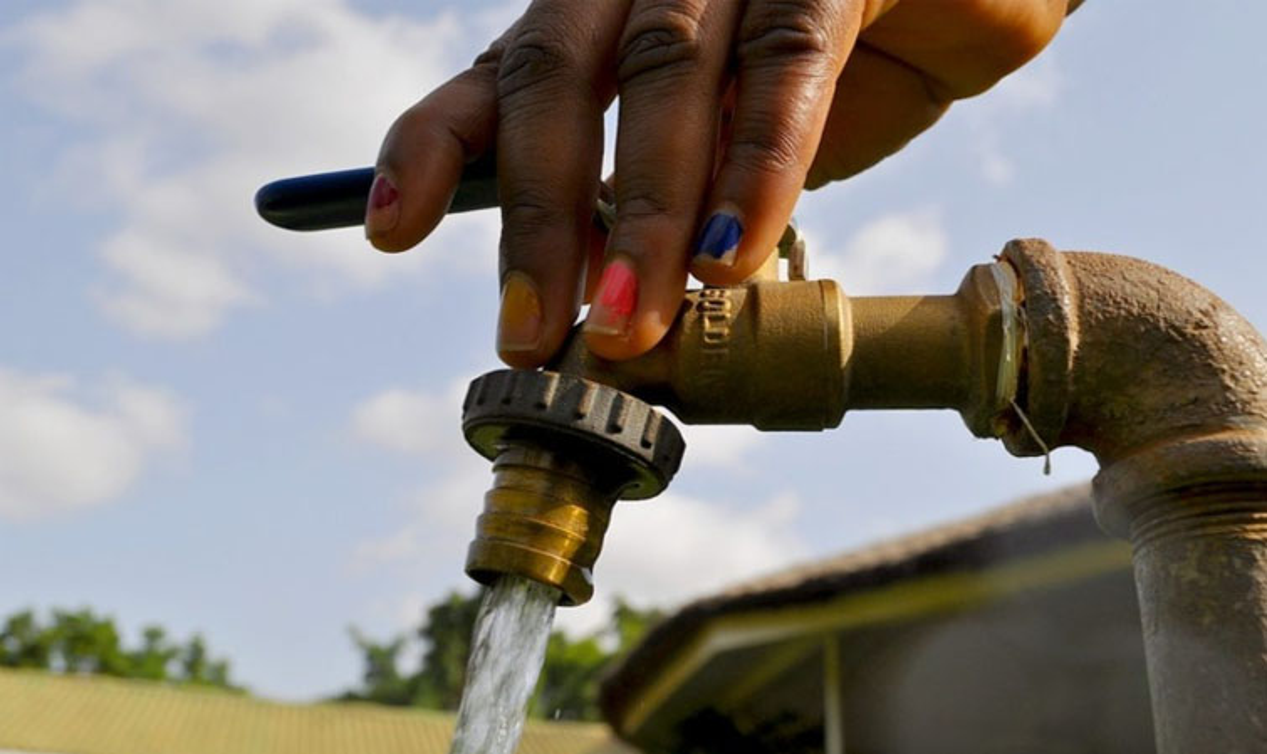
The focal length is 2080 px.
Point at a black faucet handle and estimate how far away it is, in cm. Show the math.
Pixel: (354, 195)
Edges: (255, 207), (495, 183)
Size in the image = sqrt((495 - 255)**2 + (207 - 183)**2) = 241 px
Physical size ~ 5.2 cm
Distance = focal length * physical size / size in the image = 2080 * 5.2 / 241 = 44.9 cm
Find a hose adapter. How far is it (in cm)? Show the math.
Pixel: (559, 472)
Edges: (517, 575), (596, 383)
Size in the image = sqrt((596 - 517)**2 + (575 - 383)**2) = 208 px
Physical size ~ 3.7 cm
Distance = focal length * physical size / size in the image = 2080 * 3.7 / 208 = 37.0 cm
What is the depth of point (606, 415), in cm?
36.9
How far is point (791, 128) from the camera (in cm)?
38.9
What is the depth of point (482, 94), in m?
0.43
